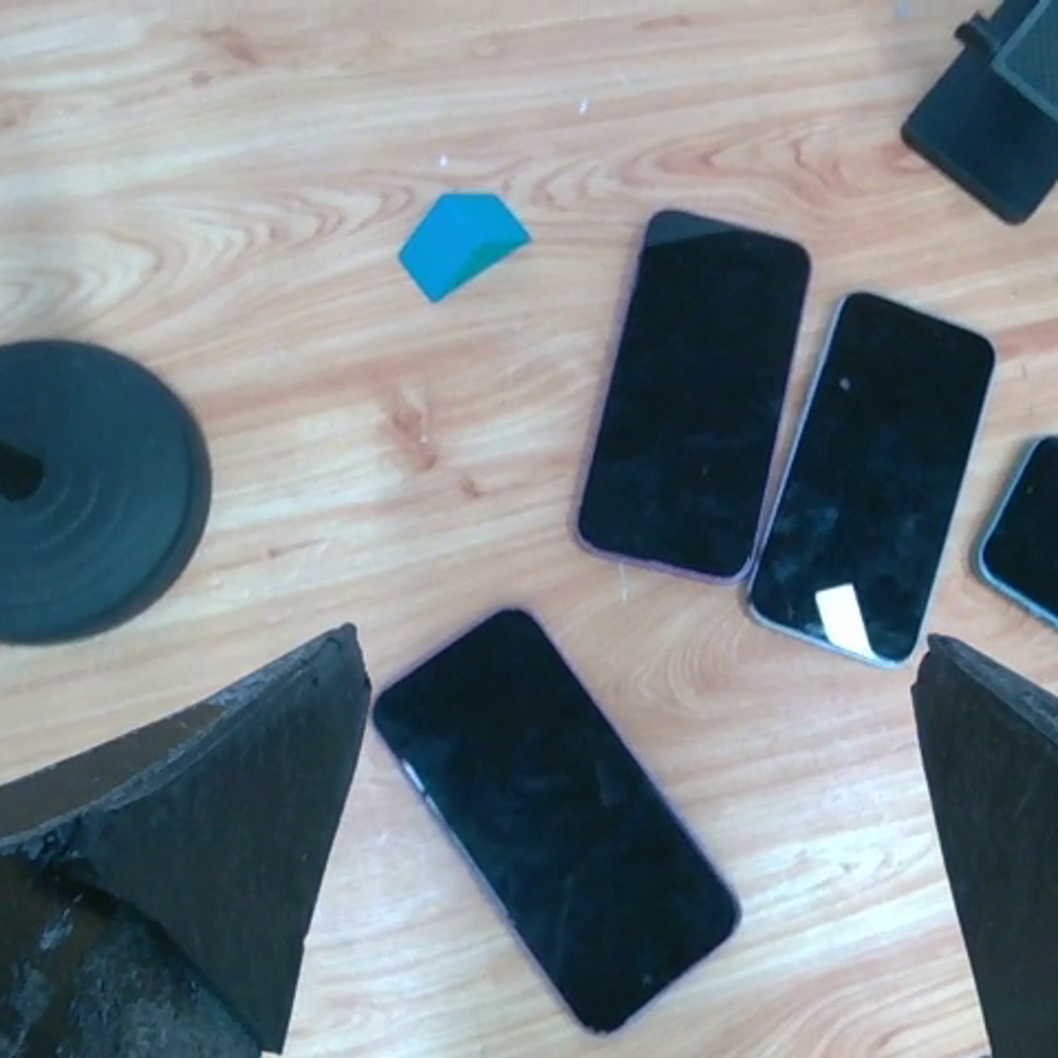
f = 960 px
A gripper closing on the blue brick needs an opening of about 3 cm.
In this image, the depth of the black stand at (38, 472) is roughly 33 cm.
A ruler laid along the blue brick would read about 5 cm.
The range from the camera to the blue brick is 38 cm.
